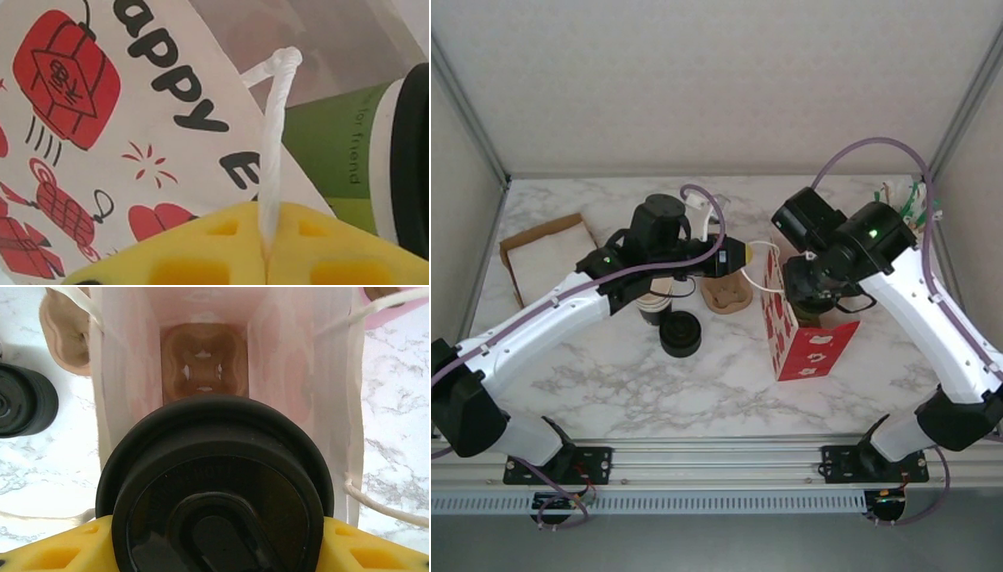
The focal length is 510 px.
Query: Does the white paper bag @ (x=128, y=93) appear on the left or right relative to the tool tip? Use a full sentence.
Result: Measured against the claw, the white paper bag @ (x=128, y=93) lies left.
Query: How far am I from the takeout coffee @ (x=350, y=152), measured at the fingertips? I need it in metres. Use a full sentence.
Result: The Euclidean distance from the gripper fingertips to the takeout coffee @ (x=350, y=152) is 0.085 m.
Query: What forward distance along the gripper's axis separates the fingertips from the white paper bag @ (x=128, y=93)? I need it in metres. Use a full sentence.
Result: In the pointing direction, the distance still to close between the jaws and the white paper bag @ (x=128, y=93) is 0.075 m.
